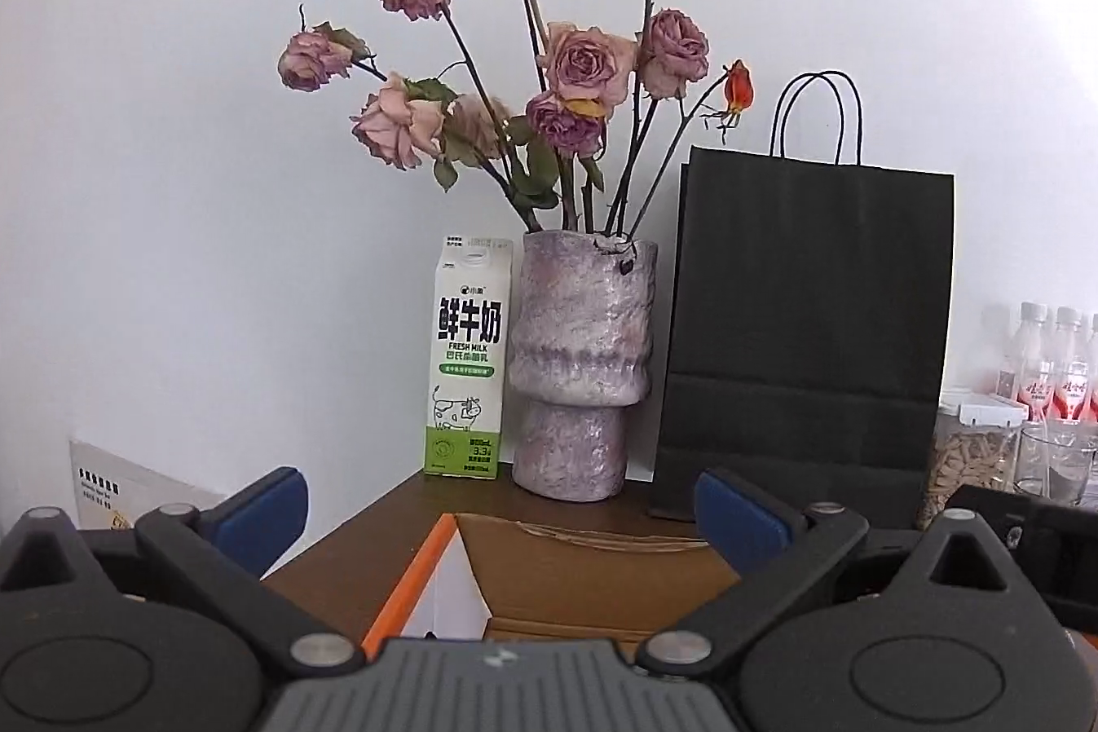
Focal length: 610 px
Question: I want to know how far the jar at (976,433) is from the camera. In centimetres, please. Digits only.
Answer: 42.4

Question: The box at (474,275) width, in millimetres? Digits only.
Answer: 70

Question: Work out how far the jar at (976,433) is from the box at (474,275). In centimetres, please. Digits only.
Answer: 50.2

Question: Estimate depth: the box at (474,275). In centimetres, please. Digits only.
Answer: 57.0

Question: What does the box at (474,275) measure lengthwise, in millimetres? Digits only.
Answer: 232

